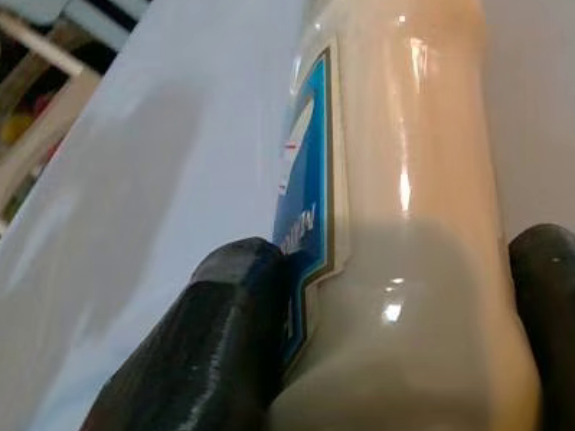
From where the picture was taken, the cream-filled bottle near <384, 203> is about 8 centimetres away.
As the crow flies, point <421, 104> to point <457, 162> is 1 centimetre.
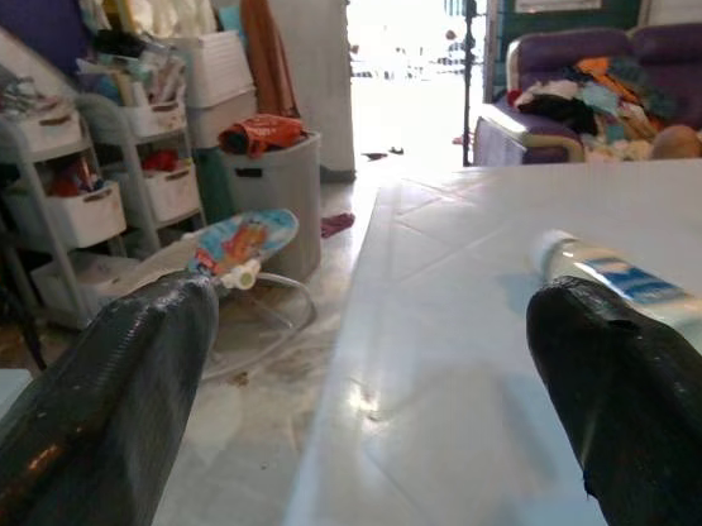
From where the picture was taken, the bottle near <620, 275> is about 33 centimetres away.
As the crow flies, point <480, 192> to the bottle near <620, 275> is 32 centimetres.
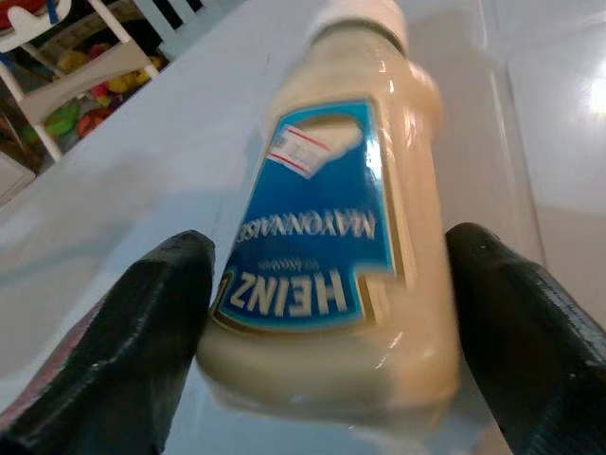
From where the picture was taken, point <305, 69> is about 11 centimetres away.
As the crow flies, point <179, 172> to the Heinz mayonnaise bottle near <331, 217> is 13 centimetres.
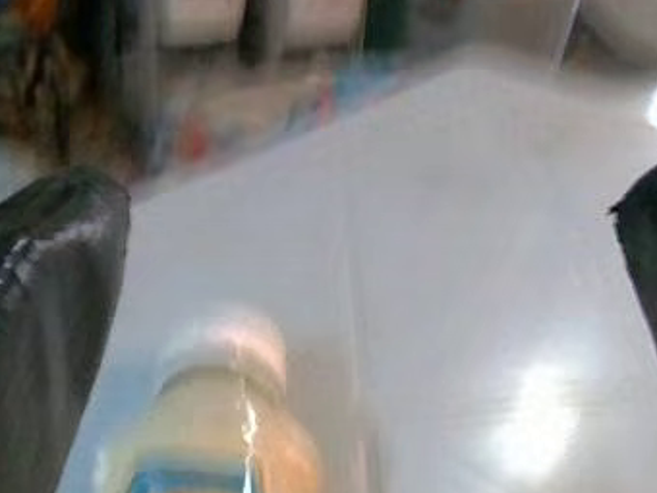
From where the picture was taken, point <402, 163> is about 43 centimetres away.
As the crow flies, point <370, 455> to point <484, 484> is 4 centimetres.
